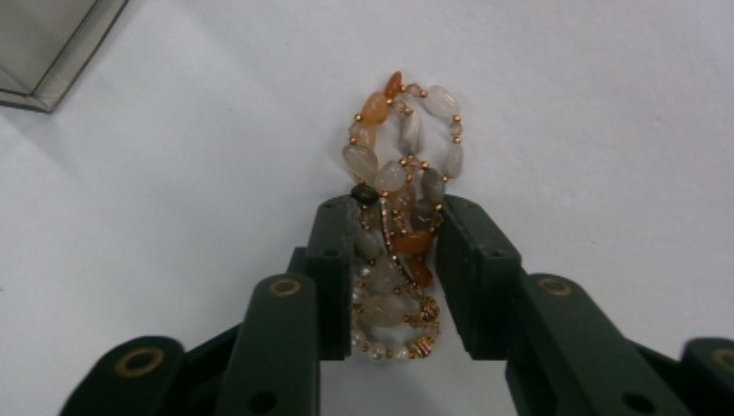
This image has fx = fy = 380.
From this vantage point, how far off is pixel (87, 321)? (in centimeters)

Around 11.3 cm

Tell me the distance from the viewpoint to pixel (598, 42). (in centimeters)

Around 10.4 cm

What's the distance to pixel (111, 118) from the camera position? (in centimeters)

Around 10.8 cm

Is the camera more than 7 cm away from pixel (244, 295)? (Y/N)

Y

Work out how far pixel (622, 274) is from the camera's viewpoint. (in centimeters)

Around 10.8 cm

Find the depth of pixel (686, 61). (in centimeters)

Around 10.4 cm

